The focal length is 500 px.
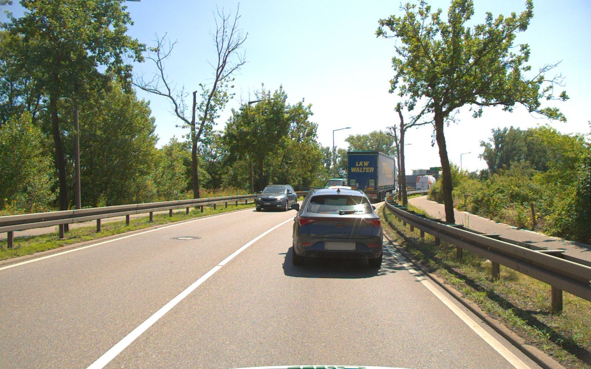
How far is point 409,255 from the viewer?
426 inches

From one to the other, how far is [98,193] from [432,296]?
22.8 meters

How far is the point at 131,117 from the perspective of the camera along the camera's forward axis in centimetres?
2667

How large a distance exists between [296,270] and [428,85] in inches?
267

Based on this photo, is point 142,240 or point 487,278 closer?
point 487,278

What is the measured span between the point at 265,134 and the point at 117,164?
14.2 metres

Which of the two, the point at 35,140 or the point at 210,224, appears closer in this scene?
the point at 210,224

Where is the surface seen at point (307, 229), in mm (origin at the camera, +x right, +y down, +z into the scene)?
(121, 806, 8717)

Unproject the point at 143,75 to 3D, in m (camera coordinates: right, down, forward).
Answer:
(-7.23, -4.67, 22.87)

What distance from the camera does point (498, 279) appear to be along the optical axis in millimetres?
7558

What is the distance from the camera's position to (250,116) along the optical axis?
36386 millimetres

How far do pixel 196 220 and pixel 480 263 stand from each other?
13.5m

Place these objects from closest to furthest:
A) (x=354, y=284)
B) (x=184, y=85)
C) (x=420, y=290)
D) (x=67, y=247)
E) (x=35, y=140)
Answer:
(x=420, y=290) → (x=354, y=284) → (x=67, y=247) → (x=35, y=140) → (x=184, y=85)

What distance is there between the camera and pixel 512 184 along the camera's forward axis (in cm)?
2031

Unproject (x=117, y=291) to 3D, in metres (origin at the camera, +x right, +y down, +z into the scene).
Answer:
(-2.59, 1.48, 7.03)

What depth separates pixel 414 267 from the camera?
375 inches

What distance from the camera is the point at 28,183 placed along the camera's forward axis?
23.0 meters

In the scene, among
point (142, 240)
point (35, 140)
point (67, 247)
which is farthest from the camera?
point (35, 140)

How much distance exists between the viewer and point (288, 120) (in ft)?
124

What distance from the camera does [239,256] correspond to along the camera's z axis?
417 inches

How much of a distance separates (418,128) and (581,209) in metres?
12.8

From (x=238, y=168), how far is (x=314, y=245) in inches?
1765

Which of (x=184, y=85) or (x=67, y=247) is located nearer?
(x=67, y=247)
